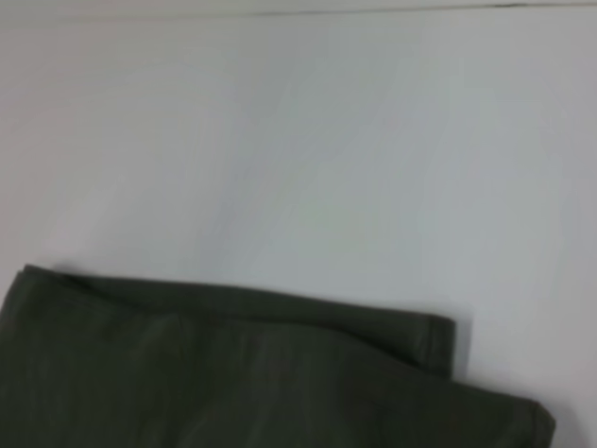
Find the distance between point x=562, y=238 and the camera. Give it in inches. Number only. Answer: 8.9
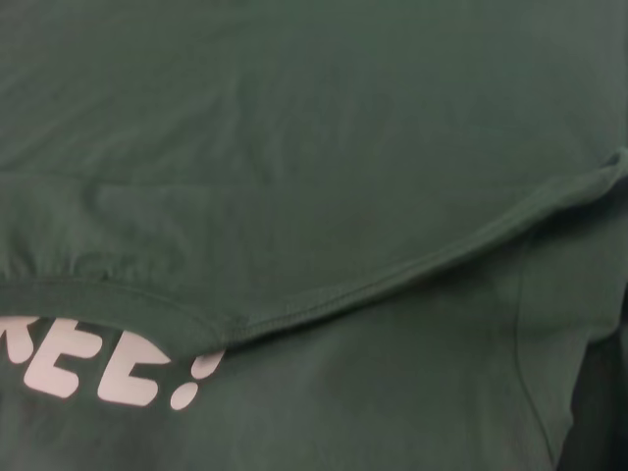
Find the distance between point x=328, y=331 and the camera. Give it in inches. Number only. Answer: 10.0
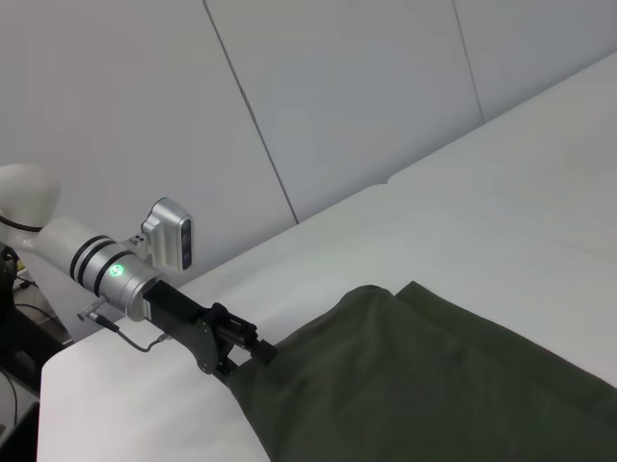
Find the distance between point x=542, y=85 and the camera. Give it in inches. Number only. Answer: 41.9
